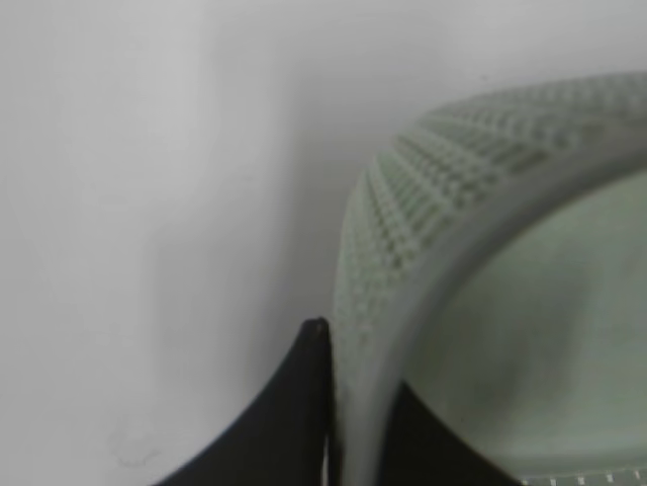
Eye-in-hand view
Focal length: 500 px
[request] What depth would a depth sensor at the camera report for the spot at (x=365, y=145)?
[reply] Estimated at 7 inches.
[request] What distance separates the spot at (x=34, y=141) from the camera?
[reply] About 7 inches from the camera.
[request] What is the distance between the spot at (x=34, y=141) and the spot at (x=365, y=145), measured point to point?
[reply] Best guess: 4 inches.
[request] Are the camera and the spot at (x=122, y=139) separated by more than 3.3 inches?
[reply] Yep
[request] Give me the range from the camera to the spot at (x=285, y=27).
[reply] I'd estimate 7 inches.
